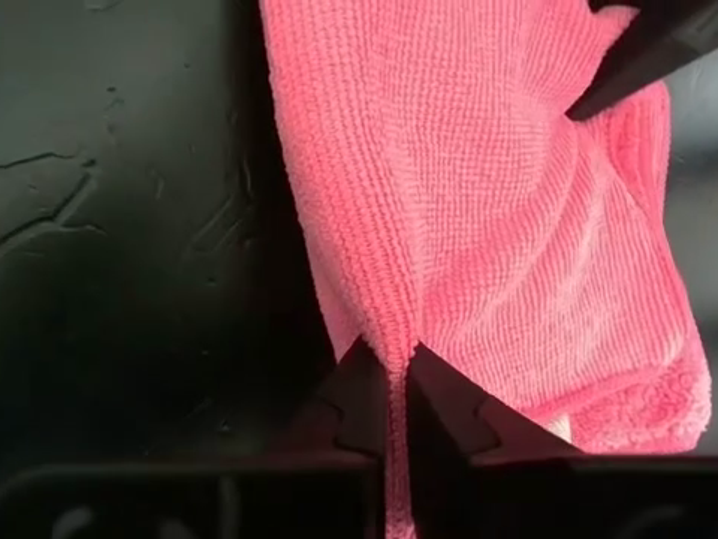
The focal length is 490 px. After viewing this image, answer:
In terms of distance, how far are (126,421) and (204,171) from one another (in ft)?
0.189

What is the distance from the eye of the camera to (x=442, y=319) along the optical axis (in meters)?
0.125

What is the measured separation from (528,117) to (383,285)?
0.249 feet

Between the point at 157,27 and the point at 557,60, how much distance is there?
11.1cm

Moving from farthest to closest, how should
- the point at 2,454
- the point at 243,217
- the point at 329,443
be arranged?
the point at 243,217 → the point at 2,454 → the point at 329,443

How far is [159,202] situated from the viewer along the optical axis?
10.6 cm

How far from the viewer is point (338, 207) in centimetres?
9.9

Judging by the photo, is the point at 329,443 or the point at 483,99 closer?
the point at 329,443

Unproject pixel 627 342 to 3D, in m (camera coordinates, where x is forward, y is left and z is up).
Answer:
(0.168, -0.092, -0.025)

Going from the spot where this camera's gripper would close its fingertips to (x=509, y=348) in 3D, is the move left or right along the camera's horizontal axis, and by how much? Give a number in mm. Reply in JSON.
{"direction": "right", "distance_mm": 37}

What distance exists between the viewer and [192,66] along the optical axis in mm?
109

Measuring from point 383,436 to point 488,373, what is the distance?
8.0 cm

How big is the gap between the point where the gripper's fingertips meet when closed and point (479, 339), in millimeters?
36

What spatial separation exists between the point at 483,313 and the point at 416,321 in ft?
0.131

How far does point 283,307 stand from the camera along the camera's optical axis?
12.1cm

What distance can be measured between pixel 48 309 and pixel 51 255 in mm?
11

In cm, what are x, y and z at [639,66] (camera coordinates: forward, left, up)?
(14.5, -8.3, 6.0)

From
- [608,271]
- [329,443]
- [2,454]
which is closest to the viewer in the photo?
[329,443]

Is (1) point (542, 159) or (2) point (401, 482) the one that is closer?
(2) point (401, 482)

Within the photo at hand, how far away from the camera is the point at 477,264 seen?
0.431 feet

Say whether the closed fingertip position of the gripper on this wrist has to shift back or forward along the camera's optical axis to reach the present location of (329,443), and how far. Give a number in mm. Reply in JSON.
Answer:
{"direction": "back", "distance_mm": 50}

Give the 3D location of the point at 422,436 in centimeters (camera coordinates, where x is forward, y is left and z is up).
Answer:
(7.6, -1.0, -2.6)

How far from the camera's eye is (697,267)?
0.214 meters

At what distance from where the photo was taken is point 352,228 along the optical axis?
99 mm

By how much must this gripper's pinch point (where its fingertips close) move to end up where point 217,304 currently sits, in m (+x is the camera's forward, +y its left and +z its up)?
(0.002, 0.040, 0.012)

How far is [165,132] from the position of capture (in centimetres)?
10.6

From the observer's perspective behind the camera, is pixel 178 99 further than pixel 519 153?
No
